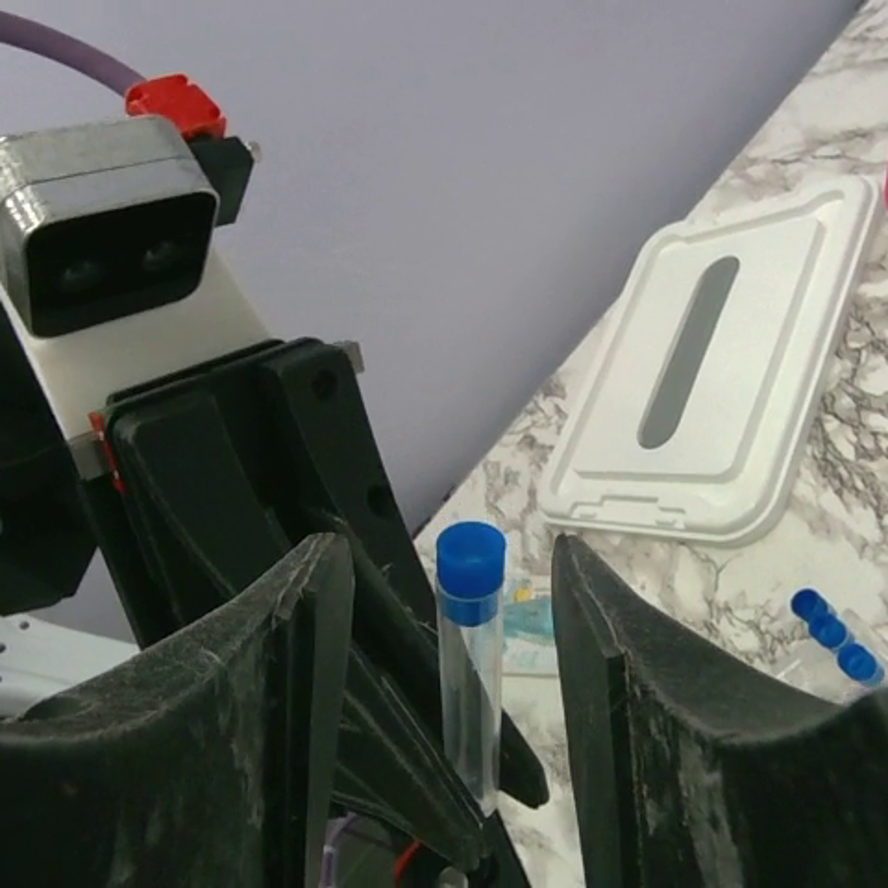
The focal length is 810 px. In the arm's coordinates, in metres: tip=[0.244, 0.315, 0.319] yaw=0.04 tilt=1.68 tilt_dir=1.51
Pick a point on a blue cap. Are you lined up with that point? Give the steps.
Blue cap: pixel (470, 544)
Where the gripper would land if lowered vertically: (449, 550)
Error right in the image ≈ 0.005 m
Error up in the image ≈ -0.001 m
Image right, in the arm's axes = (cos(yaw), sin(yaw)) = (cos(0.04), sin(0.04)) = (0.999, 0.040)
Image up, in the arm's axes = (-sin(yaw), cos(yaw)) = (-0.040, 0.999)
Move = error right × image right + error up × image up = 0.005 × (0.999, 0.040) + (-0.001) × (-0.040, 0.999) = (0.005, -0.001) m
Target = tip + move = (0.244, 0.315) + (0.005, -0.001) = (0.249, 0.314) m
Length of the move = √(0.005² + (-0.001)²) = 0.005 m
Lined up (within 0.02 m)? 0.005 < 0.02, so yes
